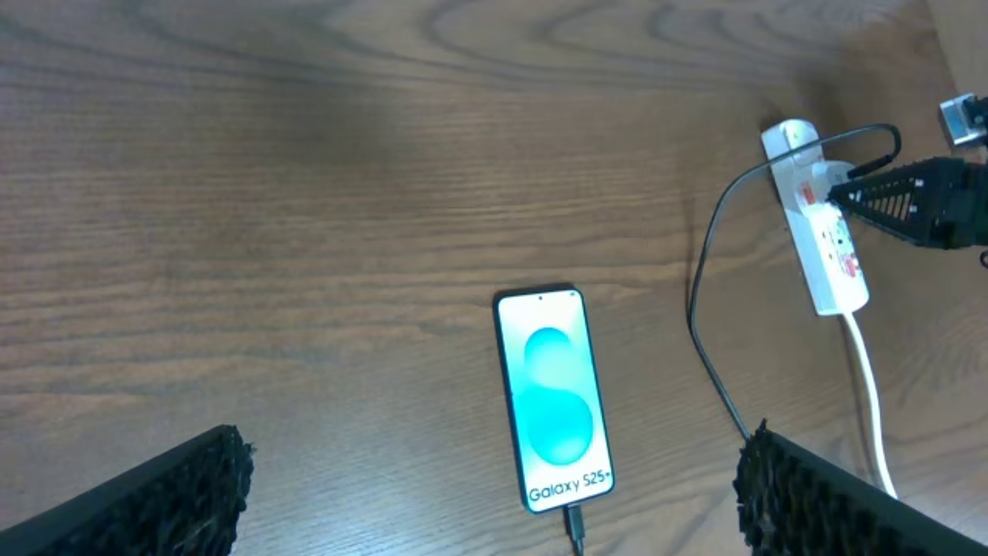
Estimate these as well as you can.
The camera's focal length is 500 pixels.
the phone near 541,314 side relative to gripper (left/right) ... Right.
